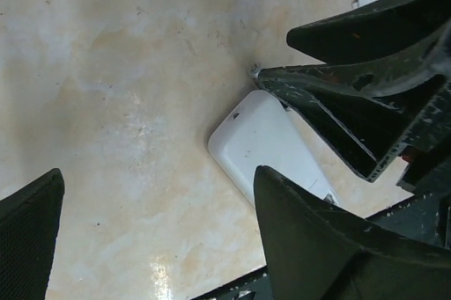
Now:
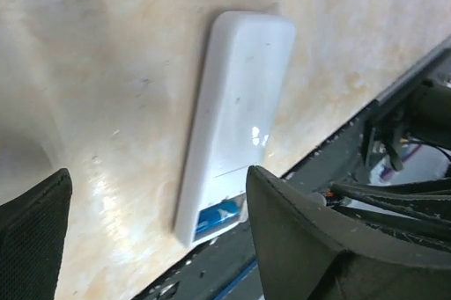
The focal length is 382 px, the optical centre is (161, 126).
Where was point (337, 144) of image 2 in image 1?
[410, 212]
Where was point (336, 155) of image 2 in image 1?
[409, 225]
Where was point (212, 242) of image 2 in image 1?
hidden
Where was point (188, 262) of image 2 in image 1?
[264, 275]
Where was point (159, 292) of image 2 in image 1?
[238, 294]
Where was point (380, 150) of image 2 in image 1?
out of view
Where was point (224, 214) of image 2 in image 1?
hidden
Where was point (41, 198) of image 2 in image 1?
on the gripper
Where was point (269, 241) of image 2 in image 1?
on the gripper
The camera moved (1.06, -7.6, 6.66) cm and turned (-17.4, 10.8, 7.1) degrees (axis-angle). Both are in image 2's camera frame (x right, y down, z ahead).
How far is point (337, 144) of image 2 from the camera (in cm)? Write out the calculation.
Same point in image 1: (410, 212)
Lens distortion: small
Without the rotation = (410, 212) rotated by (17.4, -10.8, -7.1) degrees = (317, 68)
Shift in y = 68 - 144 = -76 px
Pixels from centre = 68 - 126 = -58 px
Depth = (focal length * move down - pixels from centre * move ahead) / shift = (382 * (-7.6) - (-58) * 6.66) / (-76) = (-2903.2 - (-386.28)) / (-76) = -2516.92 / (-76) = 33.1 cm
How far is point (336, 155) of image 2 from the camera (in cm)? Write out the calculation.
Same point in image 1: (409, 225)
Lens distortion: small
Without the rotation = (409, 225) rotated by (17.4, -10.8, -7.1) degrees = (315, 80)
Shift in y = 80 - 155 = -75 px
Pixels from centre = 80 - 126 = -46 px
Depth = (focal length * move down - pixels from centre * move ahead) / shift = (382 * (-7.6) - (-46) * 6.66) / (-75) = (-2903.2 - (-306.36)) / (-75) = -2596.84 / (-75) = 34.6 cm
